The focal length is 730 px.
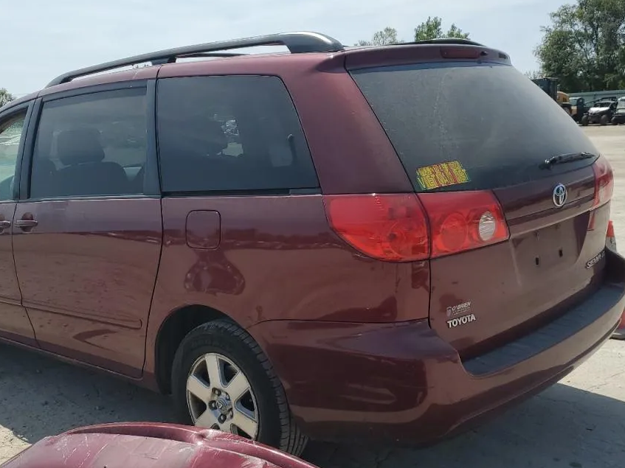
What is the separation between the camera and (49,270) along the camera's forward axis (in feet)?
12.9

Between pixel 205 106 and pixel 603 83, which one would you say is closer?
pixel 205 106

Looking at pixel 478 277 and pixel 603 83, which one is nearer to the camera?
pixel 478 277

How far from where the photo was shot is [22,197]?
4.18m

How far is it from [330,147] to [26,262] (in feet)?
7.13

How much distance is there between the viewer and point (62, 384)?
15.0ft

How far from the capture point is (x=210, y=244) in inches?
122

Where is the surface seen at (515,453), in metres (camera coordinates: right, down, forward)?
(0.96, 1.04, 3.47)

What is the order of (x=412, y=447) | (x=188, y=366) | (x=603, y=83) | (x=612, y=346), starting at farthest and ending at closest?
1. (x=603, y=83)
2. (x=612, y=346)
3. (x=188, y=366)
4. (x=412, y=447)

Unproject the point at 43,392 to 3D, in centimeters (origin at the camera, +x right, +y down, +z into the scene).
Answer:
(-167, 98, 444)

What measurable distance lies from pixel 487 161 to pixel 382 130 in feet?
1.47

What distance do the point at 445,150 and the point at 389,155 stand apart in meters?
0.25

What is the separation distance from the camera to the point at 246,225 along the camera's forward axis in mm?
2968

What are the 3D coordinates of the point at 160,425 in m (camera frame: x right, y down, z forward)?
(-0.46, 0.58, 2.18)

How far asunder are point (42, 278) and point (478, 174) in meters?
2.48

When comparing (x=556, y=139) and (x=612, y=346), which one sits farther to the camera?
(x=612, y=346)

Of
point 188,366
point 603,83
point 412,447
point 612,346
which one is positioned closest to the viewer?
point 412,447

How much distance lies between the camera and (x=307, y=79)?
297 cm

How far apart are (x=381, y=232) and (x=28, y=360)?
3478 mm

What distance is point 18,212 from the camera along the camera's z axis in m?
4.15

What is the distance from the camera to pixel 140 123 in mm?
3591

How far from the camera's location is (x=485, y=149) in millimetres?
2945

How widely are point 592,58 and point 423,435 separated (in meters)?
85.3
